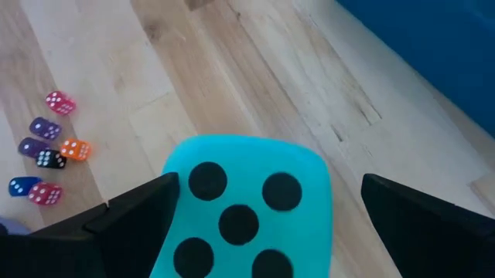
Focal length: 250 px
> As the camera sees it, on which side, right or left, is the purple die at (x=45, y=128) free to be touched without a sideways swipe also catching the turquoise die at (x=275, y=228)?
left
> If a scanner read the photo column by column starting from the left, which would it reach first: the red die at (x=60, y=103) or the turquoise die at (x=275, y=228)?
the red die
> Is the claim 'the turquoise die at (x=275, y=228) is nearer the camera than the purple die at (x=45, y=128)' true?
yes
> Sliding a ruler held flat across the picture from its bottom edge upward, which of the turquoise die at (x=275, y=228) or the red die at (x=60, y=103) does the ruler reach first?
the turquoise die
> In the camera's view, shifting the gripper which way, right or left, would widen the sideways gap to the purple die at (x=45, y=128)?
right
